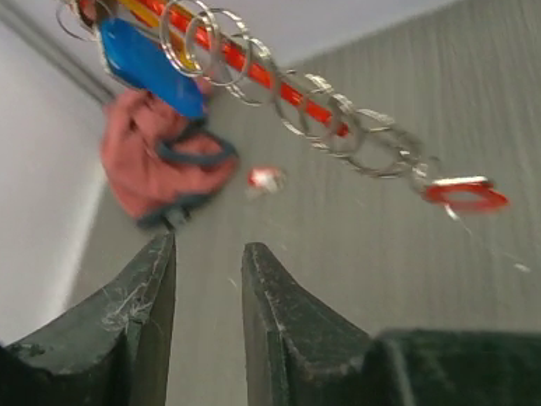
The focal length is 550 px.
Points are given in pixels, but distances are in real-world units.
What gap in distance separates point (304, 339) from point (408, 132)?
21.50 inches

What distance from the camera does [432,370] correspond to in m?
0.04

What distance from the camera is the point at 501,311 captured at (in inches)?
17.97

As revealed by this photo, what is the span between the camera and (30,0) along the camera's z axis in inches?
31.28

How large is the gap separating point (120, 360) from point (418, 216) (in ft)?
1.64

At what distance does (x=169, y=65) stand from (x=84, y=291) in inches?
26.36

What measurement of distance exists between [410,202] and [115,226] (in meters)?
0.45

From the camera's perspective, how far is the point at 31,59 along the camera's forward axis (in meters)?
0.84

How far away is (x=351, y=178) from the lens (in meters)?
0.61

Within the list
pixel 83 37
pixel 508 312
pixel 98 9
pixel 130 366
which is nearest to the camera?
pixel 130 366

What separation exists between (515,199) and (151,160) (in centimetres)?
45.3

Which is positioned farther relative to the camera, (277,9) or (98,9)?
(277,9)

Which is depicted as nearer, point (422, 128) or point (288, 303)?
point (288, 303)

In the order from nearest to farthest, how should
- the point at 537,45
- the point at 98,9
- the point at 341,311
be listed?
the point at 98,9 → the point at 341,311 → the point at 537,45

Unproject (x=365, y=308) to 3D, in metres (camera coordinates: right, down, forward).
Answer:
(0.087, 0.097, 0.522)

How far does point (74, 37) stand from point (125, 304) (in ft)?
2.81

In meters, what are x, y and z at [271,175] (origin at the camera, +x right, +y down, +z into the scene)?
(0.001, -0.034, 0.676)

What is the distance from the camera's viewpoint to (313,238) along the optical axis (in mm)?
596

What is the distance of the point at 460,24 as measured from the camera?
25.20 inches

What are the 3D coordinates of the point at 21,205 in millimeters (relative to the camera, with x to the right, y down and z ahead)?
(-369, 3, 779)

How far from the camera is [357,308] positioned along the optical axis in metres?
0.53

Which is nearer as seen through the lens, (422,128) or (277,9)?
(422,128)

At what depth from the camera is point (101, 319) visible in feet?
0.28
